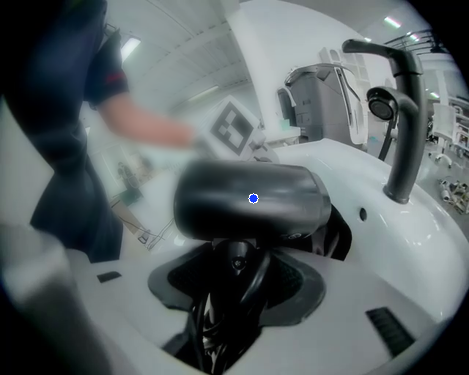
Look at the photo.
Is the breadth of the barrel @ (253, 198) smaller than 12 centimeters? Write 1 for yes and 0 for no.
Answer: 1
